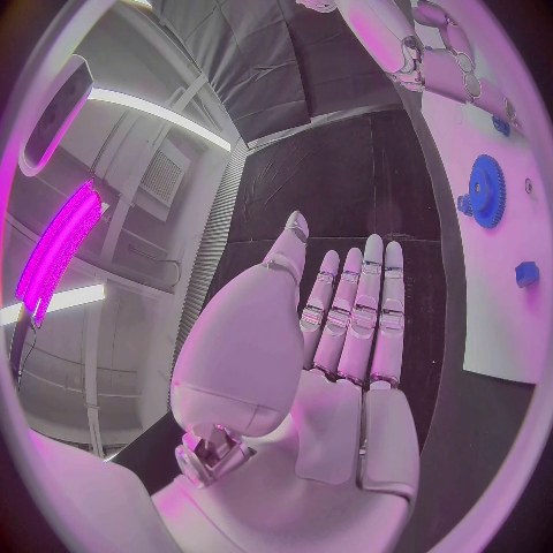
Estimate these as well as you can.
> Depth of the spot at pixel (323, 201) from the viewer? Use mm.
Around 817 mm.
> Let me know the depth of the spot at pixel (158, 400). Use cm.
Around 142.6 cm.
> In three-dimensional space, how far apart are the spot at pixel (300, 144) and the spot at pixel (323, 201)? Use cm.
Around 52.6 cm.
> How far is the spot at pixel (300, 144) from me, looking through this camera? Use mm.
Around 1034 mm.
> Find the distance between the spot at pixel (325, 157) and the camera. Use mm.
Around 875 mm.
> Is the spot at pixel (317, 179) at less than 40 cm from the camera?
No.
